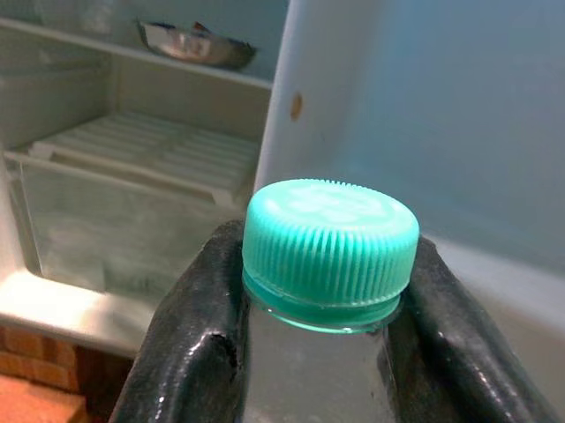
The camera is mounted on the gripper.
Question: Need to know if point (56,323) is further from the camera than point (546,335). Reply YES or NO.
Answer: YES

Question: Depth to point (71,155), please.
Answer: It's about 51.2 centimeters away.

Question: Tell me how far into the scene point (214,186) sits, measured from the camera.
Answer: Point (214,186) sits about 49.8 centimeters away.

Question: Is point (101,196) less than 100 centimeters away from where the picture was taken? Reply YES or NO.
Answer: YES

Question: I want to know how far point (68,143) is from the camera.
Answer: 53.4 centimeters.

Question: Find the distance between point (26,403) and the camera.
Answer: 61.3 centimeters from the camera.

